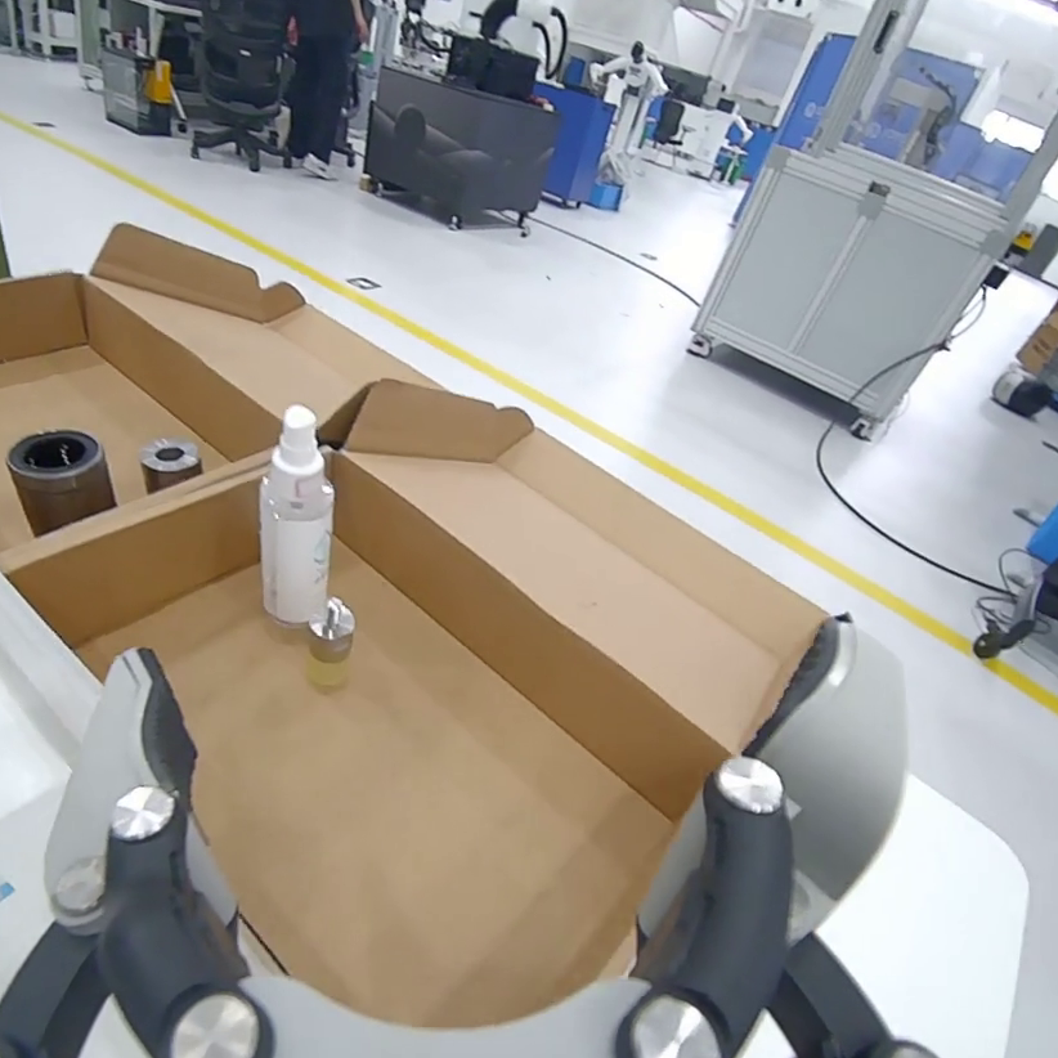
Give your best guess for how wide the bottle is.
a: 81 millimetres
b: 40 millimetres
b: 40 millimetres
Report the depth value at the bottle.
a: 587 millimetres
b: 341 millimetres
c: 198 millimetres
b: 341 millimetres
